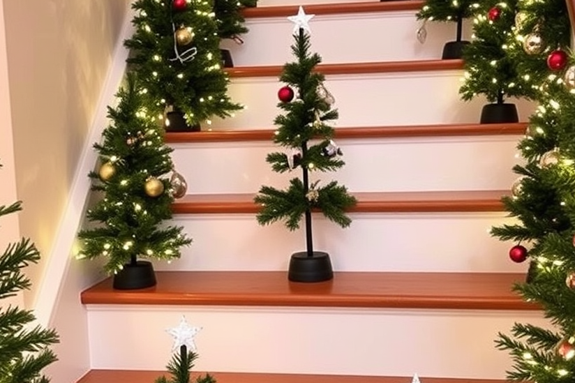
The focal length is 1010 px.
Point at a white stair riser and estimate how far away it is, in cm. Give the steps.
Location: (308, 338)
Opposite edges: (89, 335), (538, 323)
Apparent span = sqrt((538 - 89)**2 + (335 - 323)**2) = 449 px
Physical span ~ 115.5 cm
Distance = focal length * physical span / apparent span = 1010 * 115.5 / 449 = 259.8 cm
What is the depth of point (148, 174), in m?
2.772
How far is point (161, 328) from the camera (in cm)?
268.9
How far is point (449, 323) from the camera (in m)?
2.518
